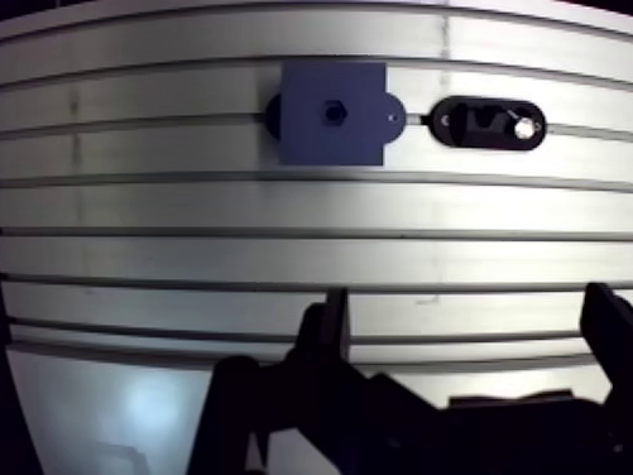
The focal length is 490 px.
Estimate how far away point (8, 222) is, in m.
0.396
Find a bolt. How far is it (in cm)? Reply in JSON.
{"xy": [524, 125], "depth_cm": 36.0}
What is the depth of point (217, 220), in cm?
41.2
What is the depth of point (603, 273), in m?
0.447
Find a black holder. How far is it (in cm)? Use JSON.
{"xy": [487, 124], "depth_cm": 37.5}
